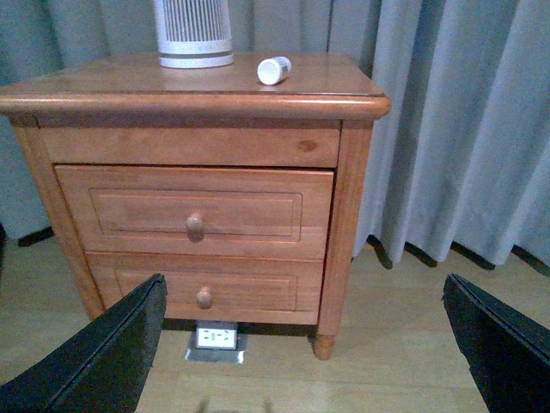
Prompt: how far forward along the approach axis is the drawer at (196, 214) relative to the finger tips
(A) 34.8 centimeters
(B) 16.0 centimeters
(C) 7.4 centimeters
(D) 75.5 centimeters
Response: (A)

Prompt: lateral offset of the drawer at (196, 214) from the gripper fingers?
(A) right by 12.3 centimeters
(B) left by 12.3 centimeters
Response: (B)

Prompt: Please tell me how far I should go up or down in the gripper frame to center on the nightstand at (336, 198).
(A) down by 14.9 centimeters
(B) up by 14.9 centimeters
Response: (A)

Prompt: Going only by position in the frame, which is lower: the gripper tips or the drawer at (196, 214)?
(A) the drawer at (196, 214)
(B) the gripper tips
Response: (B)

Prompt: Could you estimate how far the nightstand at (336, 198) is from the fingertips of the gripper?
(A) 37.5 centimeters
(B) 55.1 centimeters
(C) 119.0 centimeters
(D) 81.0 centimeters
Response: (A)

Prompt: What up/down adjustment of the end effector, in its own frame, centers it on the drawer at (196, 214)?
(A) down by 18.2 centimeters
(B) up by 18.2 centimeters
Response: (A)

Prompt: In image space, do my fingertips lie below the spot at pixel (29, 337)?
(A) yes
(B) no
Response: (B)

